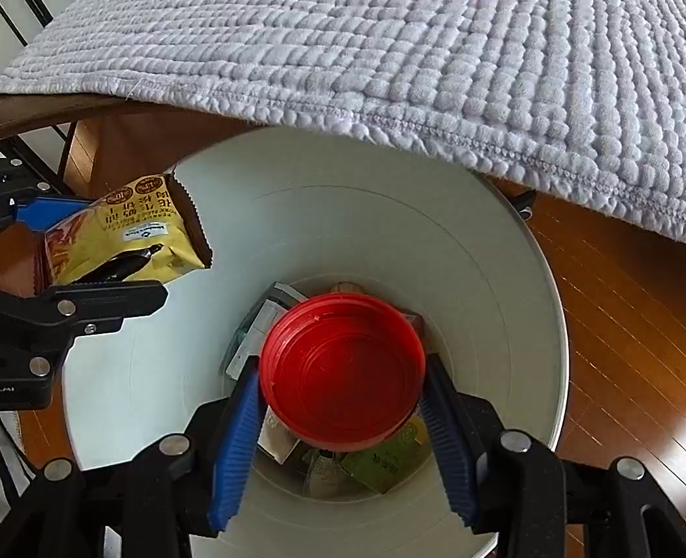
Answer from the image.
Between the surface at (61, 154) and the surface at (571, 116), what's the distance?
Answer: about 180.0 centimeters
From the camera's point of view, which is nearer: the surface at (491, 303) or the surface at (338, 479)?
Answer: the surface at (491, 303)
The surface at (448, 99): less than 20 centimeters from camera?
Answer: yep
